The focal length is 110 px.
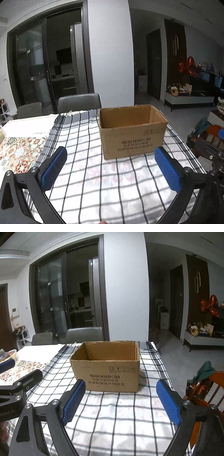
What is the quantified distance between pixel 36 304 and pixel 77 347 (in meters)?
1.786

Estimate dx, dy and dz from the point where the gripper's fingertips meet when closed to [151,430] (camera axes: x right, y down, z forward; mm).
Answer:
(97, 206, 90)

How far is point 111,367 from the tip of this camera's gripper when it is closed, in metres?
0.199

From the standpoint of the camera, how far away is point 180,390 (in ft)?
3.555

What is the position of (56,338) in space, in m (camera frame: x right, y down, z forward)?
(-1.127, -0.130, 1.942)

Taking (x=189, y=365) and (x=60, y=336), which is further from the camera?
(x=60, y=336)

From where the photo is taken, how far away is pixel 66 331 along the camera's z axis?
6.070ft

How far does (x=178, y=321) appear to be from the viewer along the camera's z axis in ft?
8.181

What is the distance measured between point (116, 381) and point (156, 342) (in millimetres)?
1753

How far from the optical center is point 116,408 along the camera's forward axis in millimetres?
313

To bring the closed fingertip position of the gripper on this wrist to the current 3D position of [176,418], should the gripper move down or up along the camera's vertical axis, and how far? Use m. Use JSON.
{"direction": "down", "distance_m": 0.018}

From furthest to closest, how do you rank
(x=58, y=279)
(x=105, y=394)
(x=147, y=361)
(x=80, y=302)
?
(x=80, y=302) → (x=58, y=279) → (x=147, y=361) → (x=105, y=394)

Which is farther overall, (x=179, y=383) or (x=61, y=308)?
(x=61, y=308)

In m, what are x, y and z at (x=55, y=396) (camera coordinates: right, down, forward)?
(-0.247, 0.217, 0.368)

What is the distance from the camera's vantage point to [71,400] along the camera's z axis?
8.6 cm

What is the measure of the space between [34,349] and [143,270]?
1620 mm

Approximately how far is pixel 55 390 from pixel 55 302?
5.689 ft

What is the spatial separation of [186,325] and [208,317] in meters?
0.688

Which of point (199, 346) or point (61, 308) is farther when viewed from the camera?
point (199, 346)

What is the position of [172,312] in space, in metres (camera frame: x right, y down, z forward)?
(1.894, -1.043, 2.888)

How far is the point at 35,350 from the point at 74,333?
461mm

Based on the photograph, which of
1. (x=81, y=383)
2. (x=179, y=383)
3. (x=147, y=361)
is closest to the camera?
(x=81, y=383)

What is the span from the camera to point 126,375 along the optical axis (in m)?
0.329

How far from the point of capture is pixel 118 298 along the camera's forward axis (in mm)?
1381

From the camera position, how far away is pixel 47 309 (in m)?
1.697

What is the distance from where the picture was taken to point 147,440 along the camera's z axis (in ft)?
0.622

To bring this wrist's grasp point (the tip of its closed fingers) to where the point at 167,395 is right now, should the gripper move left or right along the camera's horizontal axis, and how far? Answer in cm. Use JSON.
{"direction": "right", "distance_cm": 4.4}
